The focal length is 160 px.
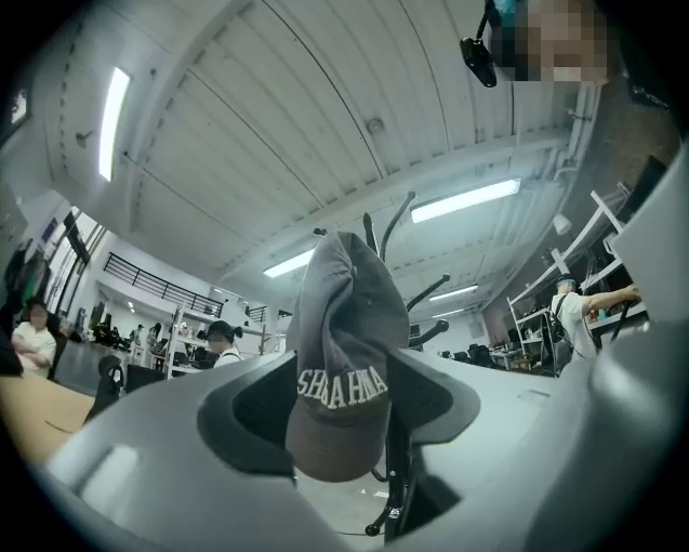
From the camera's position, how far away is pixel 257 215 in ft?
5.826

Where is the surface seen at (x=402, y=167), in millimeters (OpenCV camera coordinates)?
(568, -1055, 1353)

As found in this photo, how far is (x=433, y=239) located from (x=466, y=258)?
35.57 inches

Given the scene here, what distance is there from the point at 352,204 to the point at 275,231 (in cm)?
112.2

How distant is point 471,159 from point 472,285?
10.758 feet

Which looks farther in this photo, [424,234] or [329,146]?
[424,234]

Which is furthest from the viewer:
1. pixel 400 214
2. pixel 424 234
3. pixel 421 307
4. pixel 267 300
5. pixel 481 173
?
pixel 421 307

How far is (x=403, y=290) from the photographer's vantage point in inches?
157.57

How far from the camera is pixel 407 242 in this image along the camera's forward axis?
94.67 inches

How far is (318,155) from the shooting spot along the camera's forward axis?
4.078ft

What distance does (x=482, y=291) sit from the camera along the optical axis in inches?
171.44

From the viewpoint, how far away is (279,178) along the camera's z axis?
1.397 meters

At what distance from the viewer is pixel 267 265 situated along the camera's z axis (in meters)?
2.636

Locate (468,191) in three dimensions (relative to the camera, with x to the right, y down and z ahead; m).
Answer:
(1.122, -0.763, 1.156)

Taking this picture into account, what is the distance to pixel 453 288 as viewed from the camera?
13.461 ft

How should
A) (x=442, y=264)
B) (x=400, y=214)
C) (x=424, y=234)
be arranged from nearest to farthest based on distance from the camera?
(x=400, y=214)
(x=424, y=234)
(x=442, y=264)

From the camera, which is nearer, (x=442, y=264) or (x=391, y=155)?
(x=391, y=155)

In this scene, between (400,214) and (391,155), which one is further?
(391,155)

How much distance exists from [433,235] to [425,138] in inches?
57.49

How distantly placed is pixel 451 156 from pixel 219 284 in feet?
13.290

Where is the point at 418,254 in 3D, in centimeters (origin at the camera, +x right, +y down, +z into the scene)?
(129.4, -37.0, 270.5)

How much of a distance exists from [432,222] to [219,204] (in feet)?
8.939

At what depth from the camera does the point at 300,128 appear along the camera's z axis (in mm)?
1013
